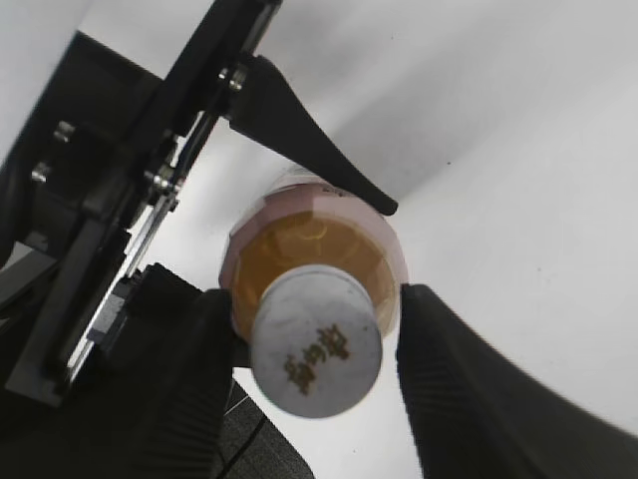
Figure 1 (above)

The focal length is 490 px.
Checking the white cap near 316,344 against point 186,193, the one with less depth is the white cap near 316,344.
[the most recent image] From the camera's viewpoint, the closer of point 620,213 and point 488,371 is point 488,371.
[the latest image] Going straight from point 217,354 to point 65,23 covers 6.7 cm.
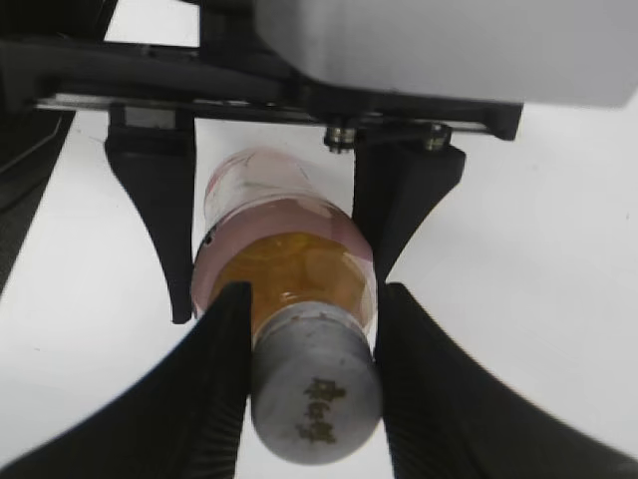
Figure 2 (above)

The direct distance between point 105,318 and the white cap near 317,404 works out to 26.2 cm.
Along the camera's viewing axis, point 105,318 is 31.8 cm out.
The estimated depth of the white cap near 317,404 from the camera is 9.7 cm.
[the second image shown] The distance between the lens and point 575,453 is 5.9 cm.
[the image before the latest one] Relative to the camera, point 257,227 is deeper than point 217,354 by 3.8 cm.
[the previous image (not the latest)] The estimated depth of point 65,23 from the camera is 7.7 cm.
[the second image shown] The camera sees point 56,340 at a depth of 31.6 cm.
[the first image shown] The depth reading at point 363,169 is 31.8 cm.
